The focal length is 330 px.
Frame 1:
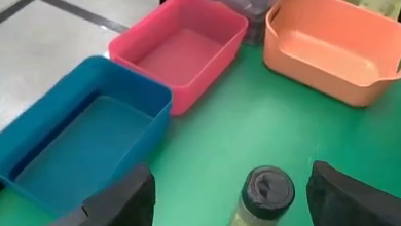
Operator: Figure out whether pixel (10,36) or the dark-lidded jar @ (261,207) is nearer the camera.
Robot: dark-lidded jar @ (261,207)
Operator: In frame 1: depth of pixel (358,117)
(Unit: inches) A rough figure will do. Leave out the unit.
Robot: 19
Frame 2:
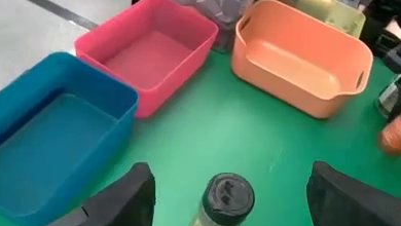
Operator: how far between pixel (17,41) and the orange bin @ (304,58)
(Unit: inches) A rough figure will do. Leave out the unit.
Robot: 64
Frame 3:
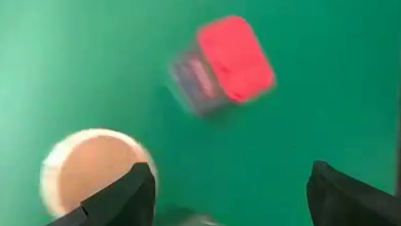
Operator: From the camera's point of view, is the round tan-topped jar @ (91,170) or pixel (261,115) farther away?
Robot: pixel (261,115)
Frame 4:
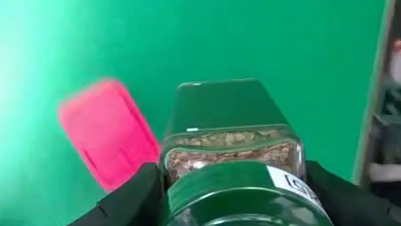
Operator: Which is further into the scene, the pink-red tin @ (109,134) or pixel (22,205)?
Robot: pixel (22,205)
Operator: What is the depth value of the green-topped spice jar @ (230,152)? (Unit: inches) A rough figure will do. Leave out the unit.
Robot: 4
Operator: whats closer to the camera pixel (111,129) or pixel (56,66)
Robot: pixel (111,129)
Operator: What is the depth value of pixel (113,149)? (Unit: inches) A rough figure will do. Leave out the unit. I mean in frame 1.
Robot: 17
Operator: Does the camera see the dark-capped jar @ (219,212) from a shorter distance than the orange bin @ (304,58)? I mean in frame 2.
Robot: yes
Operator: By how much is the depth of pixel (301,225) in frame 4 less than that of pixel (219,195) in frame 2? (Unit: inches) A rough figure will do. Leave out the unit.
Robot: 9
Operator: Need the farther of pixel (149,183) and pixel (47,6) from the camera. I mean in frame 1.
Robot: pixel (47,6)
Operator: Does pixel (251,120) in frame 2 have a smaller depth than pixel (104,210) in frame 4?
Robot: no
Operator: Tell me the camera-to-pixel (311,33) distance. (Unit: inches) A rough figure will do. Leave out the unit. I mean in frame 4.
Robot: 15
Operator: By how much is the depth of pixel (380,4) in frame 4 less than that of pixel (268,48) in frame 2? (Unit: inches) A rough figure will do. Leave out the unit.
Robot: 7
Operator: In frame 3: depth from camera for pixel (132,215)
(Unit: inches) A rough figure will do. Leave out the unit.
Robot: 3
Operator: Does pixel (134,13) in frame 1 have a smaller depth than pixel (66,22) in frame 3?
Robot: no
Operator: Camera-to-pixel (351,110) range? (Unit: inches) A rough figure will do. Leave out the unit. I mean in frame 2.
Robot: 22
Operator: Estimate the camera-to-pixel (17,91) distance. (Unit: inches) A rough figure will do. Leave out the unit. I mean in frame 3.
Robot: 11
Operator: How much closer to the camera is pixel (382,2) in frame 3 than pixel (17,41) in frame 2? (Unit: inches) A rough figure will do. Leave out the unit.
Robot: 49
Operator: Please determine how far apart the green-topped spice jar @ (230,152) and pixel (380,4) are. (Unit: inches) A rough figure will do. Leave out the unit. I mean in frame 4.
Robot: 16
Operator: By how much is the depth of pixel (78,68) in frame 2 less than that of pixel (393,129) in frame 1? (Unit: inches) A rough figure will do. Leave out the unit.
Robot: 3
